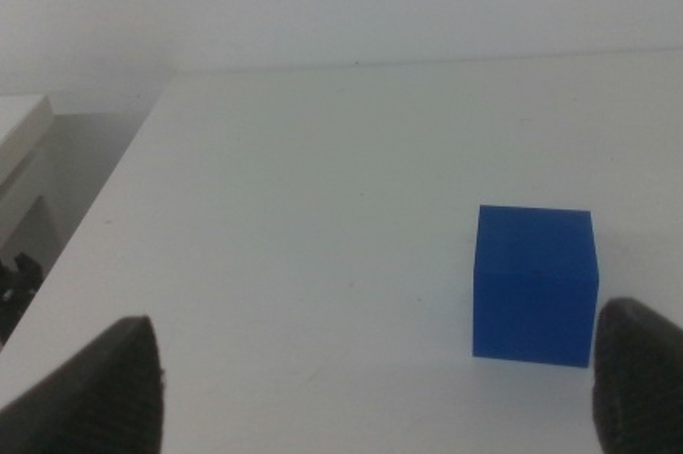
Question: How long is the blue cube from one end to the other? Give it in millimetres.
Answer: Maybe 70 mm.

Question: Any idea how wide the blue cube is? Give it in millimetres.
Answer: 50 mm

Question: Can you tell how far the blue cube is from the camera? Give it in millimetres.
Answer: 302 mm from the camera.

